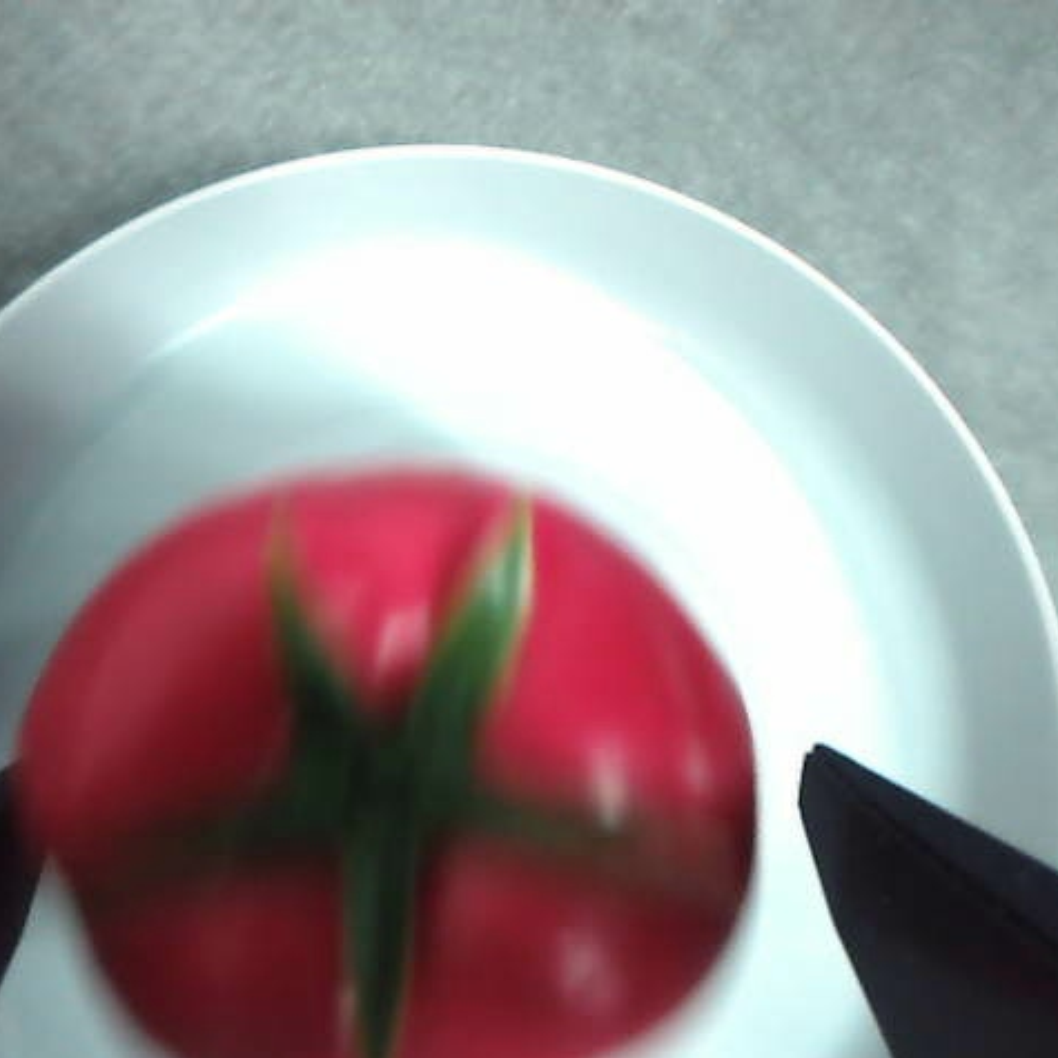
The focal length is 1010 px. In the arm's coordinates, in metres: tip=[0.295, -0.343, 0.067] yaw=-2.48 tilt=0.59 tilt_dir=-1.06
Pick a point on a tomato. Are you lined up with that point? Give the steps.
Tomato: at (395, 782)
Where the gripper would land: (439, 778)
Error right in the image ≈ -0.006 m
Error up in the image ≈ 0.000 m
Image right, in the arm's axes = (cos(yaw), sin(yaw)) = (cos(-2.48), sin(-2.48)) = (-0.789, -0.614)
Image up, in the arm's axes = (-sin(yaw), cos(yaw)) = (0.614, -0.789)
Move = error right · image right + error up · image up = -0.006 · (-0.789, -0.614) + 0.000 · (0.614, -0.789) = (0.005, 0.004) m
Goal = tip + move = (0.295, -0.343) + (0.005, 0.004) = (0.300, -0.339) m
Distance to move = √(0.005² + 0.004²) = 0.006 m
Lined up (within 0.02 m)? 0.006 < 0.02, so yes
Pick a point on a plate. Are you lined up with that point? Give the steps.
Plate: at (638, 290)
Where the gripper would land: (439, 778)
Error right in the image ≈ 0.037 m
Error up in the image ≈ 0.078 m
Image right, in the arm's axes = (cos(yaw), sin(yaw)) = (cos(-2.48), sin(-2.48)) = (-0.789, -0.614)
Image up, in the arm's axes = (-sin(yaw), cos(yaw)) = (0.614, -0.789)
Move = error right · image right + error up · image up = 0.037 · (-0.789, -0.614) + 0.078 · (0.614, -0.789) = (0.019, -0.084) m
Goal = tip + move = (0.295, -0.343) + (0.019, -0.084) = (0.314, -0.427) m
Distance to move = √(0.019² + (-0.084)²) = 0.086 m
Lined up (within 0.02 m)? 0.086 ≥ 0.02, so no
